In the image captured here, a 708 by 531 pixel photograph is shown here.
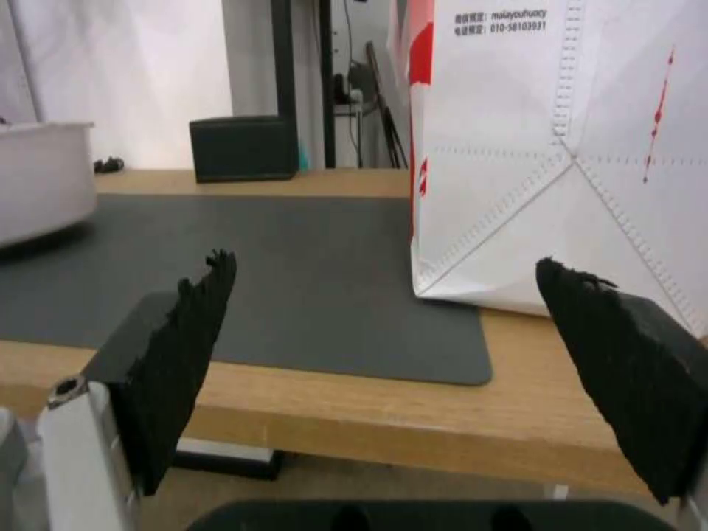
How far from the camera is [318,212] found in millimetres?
555

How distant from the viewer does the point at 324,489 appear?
1125 mm

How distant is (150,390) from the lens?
0.078m

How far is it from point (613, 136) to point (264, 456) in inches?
45.13

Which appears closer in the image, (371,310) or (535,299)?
(535,299)

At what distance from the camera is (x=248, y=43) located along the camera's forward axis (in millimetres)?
921

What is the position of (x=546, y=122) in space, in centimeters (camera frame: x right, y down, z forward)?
(13.1, -7.3, 24.4)

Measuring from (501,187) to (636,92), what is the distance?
89 mm

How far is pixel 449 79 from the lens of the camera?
260 mm

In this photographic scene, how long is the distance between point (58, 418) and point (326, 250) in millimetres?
368

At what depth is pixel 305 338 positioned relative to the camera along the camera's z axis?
28.9 centimetres

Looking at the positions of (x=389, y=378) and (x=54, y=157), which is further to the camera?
(x=54, y=157)

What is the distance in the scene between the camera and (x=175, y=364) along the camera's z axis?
88 millimetres

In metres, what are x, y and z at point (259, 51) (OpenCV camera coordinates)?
(-0.257, -0.434, 0.971)

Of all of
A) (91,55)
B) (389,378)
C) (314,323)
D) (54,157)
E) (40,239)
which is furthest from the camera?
(91,55)

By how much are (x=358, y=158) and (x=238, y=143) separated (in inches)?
49.81

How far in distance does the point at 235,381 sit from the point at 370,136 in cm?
254.6

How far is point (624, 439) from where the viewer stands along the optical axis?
8.8cm

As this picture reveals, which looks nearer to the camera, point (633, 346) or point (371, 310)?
point (633, 346)

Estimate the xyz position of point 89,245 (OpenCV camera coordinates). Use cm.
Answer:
(-34.8, -1.8, 47.0)

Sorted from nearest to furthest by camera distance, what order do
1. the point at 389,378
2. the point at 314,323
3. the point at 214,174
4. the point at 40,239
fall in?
the point at 389,378 → the point at 314,323 → the point at 40,239 → the point at 214,174

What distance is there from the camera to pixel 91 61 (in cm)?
88.7

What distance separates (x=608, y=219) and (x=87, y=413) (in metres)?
0.292
